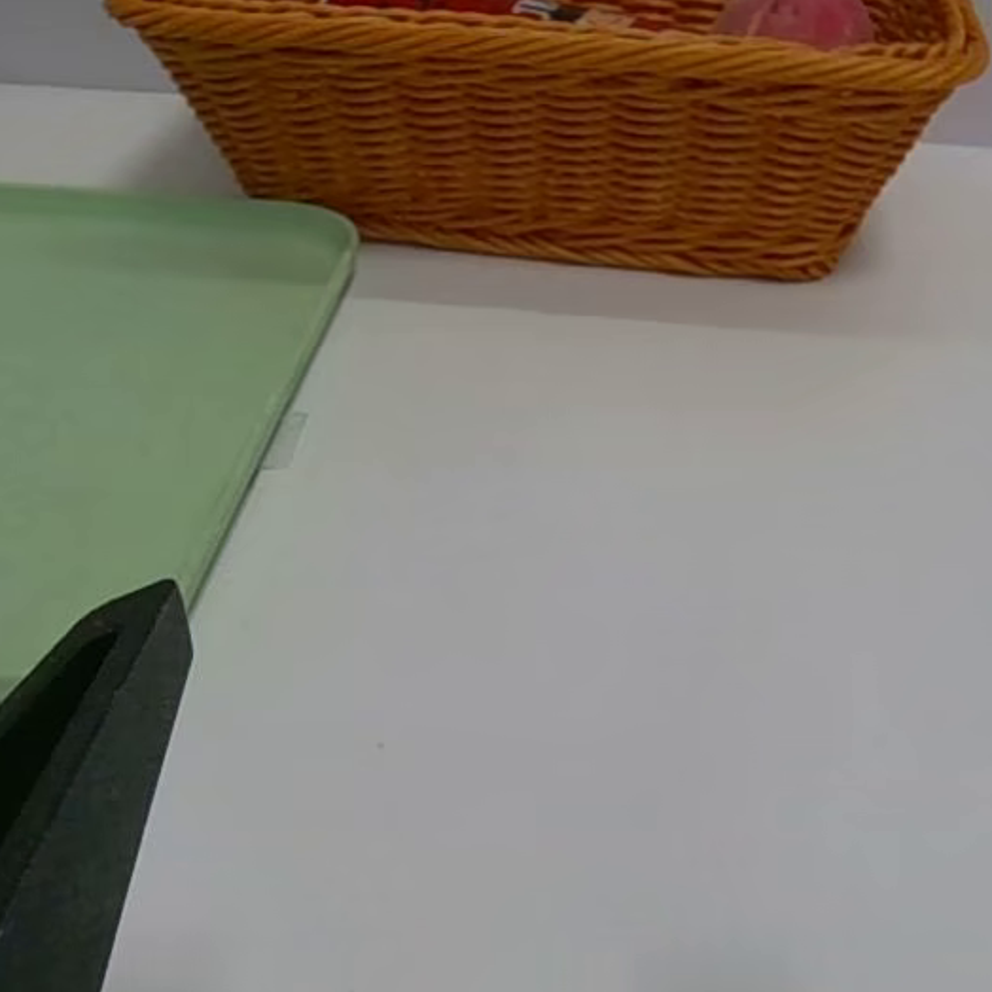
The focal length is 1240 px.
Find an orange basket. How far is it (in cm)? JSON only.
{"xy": [665, 146], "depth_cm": 41.4}
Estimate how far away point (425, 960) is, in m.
0.221
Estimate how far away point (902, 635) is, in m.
0.301
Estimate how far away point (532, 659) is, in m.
0.287
